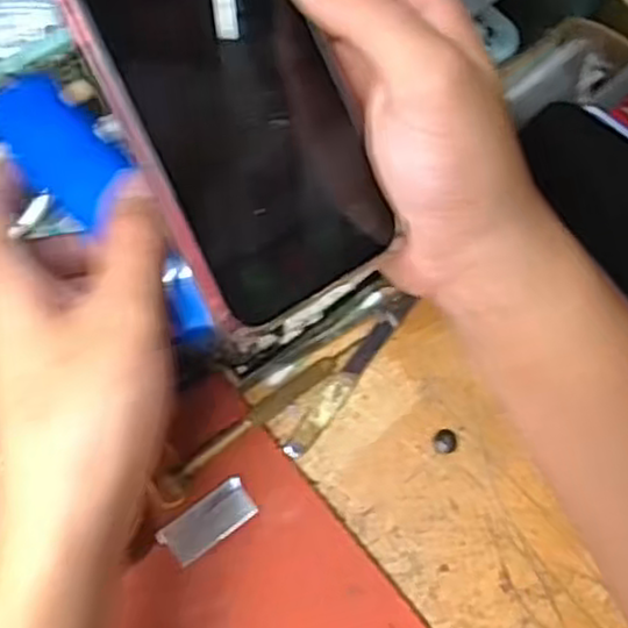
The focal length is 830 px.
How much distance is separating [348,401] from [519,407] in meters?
0.106

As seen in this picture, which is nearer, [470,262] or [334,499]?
[470,262]

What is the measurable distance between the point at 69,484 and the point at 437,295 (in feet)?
0.444

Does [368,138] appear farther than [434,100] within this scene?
Yes

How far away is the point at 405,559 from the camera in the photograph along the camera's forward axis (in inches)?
14.41

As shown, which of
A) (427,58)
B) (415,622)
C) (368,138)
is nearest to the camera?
(427,58)

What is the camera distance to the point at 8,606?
0.253 m

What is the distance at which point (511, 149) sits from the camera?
0.863 feet

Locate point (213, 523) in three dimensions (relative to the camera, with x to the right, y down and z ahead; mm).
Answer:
(-43, 89, 371)

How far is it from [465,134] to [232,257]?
0.262 ft

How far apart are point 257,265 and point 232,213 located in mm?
18

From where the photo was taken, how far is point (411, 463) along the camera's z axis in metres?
0.382

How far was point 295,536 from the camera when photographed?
0.369 m

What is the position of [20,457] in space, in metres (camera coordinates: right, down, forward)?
(-0.090, 0.043, 0.266)

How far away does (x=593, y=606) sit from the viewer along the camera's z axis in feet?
1.155

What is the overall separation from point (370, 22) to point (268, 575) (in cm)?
23.3

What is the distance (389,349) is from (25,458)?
0.618 feet

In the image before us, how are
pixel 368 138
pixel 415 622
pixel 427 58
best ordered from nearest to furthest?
1. pixel 427 58
2. pixel 368 138
3. pixel 415 622

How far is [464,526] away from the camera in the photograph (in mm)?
369

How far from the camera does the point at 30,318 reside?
11.05 inches

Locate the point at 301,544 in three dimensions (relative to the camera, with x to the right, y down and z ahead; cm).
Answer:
(-0.5, 9.7, 36.7)

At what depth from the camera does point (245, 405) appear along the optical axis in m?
0.394

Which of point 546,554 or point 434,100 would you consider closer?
point 434,100
